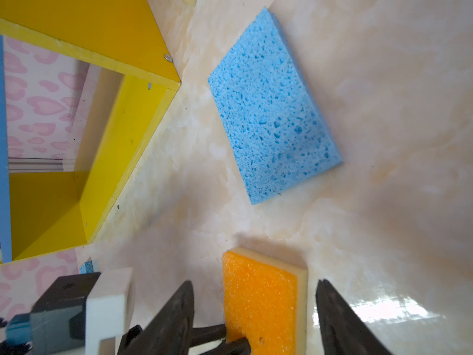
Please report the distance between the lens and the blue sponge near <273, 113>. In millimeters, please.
142 millimeters

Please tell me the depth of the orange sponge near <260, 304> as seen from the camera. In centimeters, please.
15.0 centimeters

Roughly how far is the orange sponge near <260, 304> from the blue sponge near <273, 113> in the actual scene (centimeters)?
13.3 centimeters

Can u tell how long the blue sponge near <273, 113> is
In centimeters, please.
11.8 centimeters

